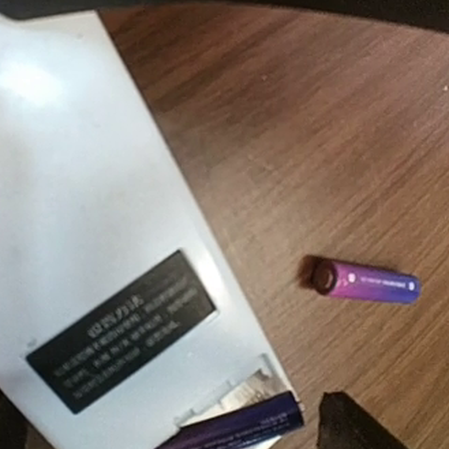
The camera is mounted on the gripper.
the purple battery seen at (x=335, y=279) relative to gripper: Right by 2 inches, up by 1 inch, forward by 1 inch
